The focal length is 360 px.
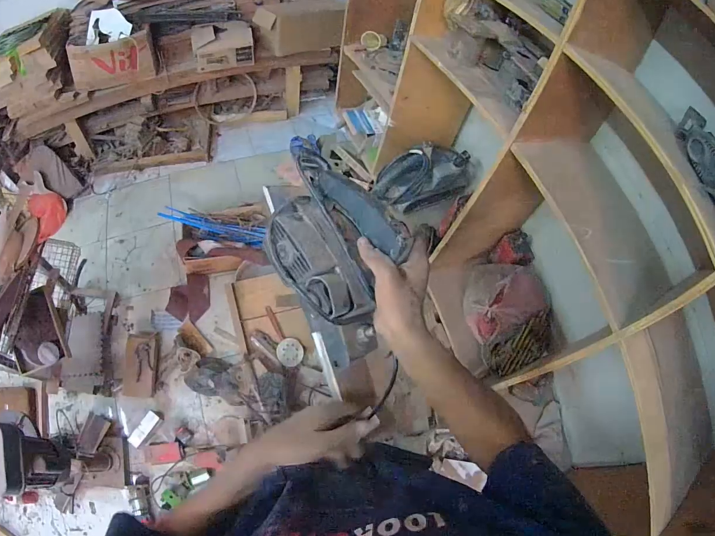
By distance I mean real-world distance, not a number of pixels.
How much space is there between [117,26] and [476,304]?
187.9 centimetres

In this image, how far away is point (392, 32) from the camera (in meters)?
1.073

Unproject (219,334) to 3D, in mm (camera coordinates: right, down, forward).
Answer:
(-590, 288, 1449)

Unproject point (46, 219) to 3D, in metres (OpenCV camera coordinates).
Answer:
(-0.859, -0.162, 0.722)

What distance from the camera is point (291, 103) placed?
2.019 metres

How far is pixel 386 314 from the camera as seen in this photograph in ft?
1.317

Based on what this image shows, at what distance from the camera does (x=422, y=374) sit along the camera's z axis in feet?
1.282

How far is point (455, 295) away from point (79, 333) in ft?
5.071

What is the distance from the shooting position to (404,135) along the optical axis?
1077 millimetres

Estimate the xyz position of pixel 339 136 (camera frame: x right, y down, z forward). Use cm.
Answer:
(-5.8, -56.0, 146.7)

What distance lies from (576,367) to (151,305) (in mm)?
1696

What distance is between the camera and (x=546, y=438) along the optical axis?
877 millimetres

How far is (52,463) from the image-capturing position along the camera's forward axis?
20.08 inches

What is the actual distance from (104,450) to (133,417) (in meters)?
0.202

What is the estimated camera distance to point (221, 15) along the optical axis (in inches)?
58.22

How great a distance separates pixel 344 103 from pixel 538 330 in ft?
3.413

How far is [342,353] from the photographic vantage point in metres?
0.445

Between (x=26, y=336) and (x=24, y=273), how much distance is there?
0.299 m
